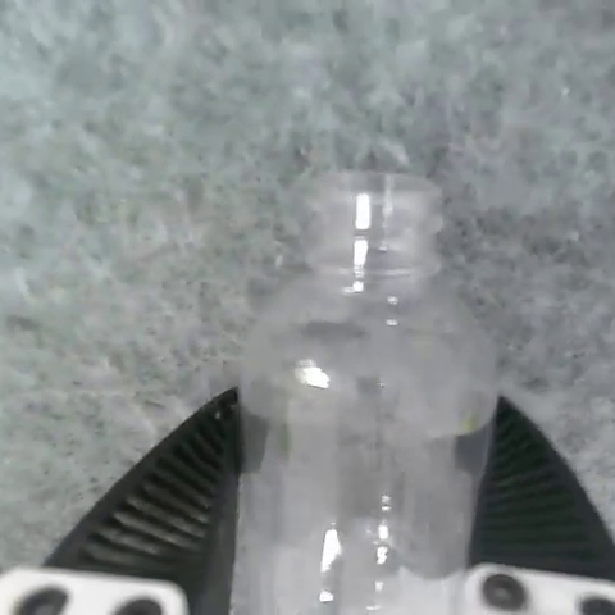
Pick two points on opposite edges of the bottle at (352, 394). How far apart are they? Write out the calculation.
Physical span: about 5.0 cm
Endpoints: (240, 391), (496, 398)
Apparent span = sqrt((496 - 240)^2 + (398 - 391)^2) = 256 px
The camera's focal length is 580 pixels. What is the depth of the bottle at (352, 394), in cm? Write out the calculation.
Depth = focal length * physical span / apparent span = 580 * 5.0 / 256 = 11.3 cm
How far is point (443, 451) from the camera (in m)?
0.11
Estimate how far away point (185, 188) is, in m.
0.11
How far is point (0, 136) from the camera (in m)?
0.10
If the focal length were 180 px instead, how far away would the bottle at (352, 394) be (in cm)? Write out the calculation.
Depth = focal length * physical span / apparent span = 180 * 5.0 / 256 = 3.5 cm
